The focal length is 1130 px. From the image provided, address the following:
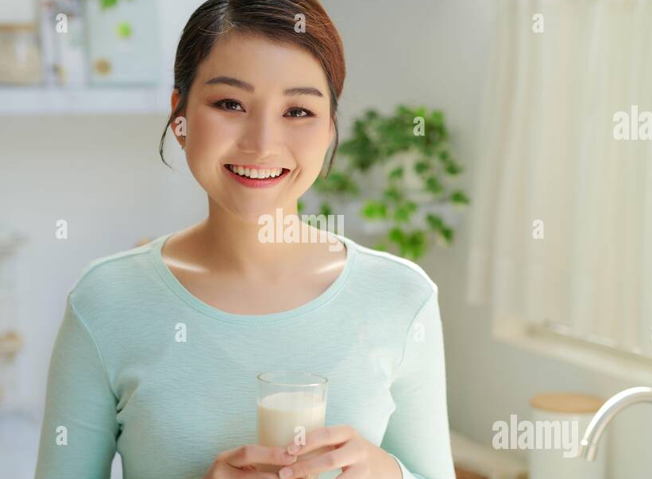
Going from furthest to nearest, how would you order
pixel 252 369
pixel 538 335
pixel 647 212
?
pixel 538 335 → pixel 647 212 → pixel 252 369

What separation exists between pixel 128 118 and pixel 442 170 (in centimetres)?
81

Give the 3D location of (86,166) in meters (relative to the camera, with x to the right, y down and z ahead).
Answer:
(-0.57, -0.17, 2.71)

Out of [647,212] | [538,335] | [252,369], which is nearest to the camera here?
[252,369]

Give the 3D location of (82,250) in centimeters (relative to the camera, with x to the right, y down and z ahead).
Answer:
(-59, 3, 271)

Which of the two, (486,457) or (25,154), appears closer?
(486,457)

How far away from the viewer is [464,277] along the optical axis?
243cm

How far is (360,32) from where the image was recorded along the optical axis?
2.64 meters

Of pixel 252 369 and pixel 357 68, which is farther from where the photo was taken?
pixel 357 68

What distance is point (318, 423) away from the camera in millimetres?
924

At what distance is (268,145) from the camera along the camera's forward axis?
94 centimetres

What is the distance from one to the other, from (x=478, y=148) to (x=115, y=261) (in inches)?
54.9

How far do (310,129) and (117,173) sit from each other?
1844 mm

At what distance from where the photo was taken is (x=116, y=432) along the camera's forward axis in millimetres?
1011

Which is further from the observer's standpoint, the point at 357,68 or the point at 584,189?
the point at 357,68

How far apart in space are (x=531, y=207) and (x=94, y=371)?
4.38 feet

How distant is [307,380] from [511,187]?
4.44 ft

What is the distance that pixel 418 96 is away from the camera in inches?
98.7

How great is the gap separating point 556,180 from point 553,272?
175mm

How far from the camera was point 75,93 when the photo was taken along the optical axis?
243cm

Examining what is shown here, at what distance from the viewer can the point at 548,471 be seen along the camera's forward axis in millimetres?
2004

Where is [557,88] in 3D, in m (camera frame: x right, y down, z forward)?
(0.43, -0.28, 2.13)

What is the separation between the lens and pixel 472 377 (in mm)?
2431
